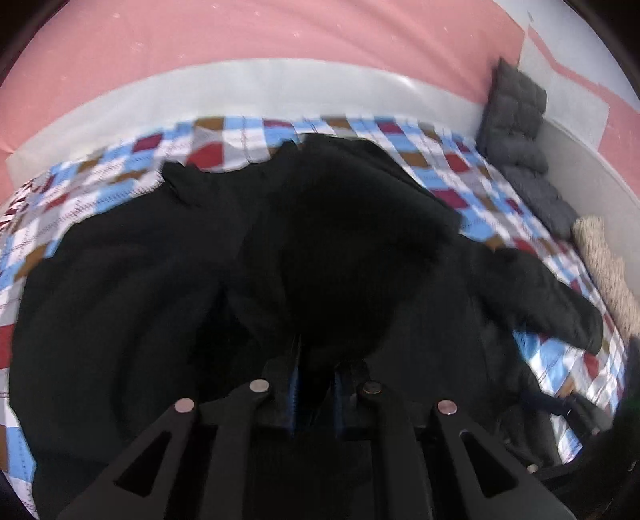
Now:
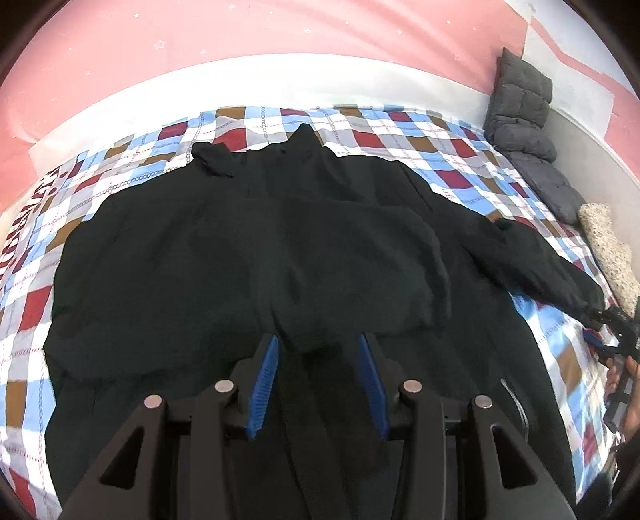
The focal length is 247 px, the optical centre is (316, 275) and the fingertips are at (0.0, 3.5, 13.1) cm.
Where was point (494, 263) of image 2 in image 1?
[504, 305]
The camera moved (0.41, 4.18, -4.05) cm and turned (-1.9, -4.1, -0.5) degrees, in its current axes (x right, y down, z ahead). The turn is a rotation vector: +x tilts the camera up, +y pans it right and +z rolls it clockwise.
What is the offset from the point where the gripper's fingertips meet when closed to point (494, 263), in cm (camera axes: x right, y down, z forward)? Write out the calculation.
Match in image 1: (504, 305)
Lens distortion: too large to triangulate
Depth ≈ 23.2 cm
Right of the camera ≈ 20.7 cm
Down from the camera ≈ -1.4 cm
Offset = (right, down, depth) − fingertips = (20.7, -1.4, 23.2) − (0.0, 3.5, 13.1) = (20.7, -4.9, 10.1) cm
Between the fingers? no
